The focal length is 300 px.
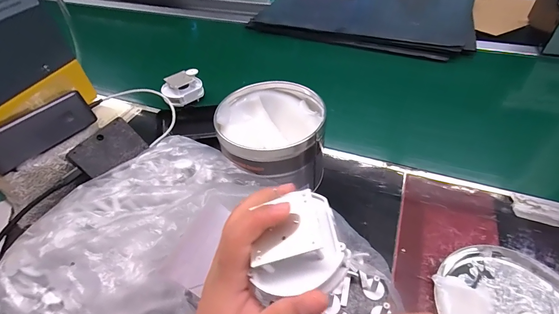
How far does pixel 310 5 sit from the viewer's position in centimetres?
81.4

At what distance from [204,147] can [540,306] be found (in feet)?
1.258

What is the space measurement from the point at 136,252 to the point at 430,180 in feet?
1.143

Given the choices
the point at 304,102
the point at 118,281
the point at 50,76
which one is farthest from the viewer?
the point at 50,76

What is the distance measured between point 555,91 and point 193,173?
800mm

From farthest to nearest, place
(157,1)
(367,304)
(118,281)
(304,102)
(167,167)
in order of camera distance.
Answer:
(157,1), (304,102), (167,167), (367,304), (118,281)

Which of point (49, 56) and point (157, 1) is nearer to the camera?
point (49, 56)

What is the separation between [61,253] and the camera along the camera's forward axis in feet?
0.859

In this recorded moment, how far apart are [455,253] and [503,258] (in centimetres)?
4.9

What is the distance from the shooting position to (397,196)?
0.375m

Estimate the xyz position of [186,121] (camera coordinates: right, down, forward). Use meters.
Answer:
(-0.149, -0.056, 0.480)

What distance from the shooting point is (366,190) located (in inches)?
15.11

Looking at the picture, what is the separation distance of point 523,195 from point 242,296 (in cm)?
36.7

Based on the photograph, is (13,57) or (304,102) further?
(13,57)

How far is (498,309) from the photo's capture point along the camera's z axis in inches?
10.97

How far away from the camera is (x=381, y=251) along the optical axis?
324 millimetres

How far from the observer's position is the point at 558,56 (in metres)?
0.595

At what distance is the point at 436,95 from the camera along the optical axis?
74.8 cm

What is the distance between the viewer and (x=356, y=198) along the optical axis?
1.231 ft

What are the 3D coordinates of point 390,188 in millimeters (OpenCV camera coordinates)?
(142, 40, 384)

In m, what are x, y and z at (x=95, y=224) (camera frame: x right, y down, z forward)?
(-0.177, 0.065, 0.289)

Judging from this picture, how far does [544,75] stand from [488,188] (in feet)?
1.475
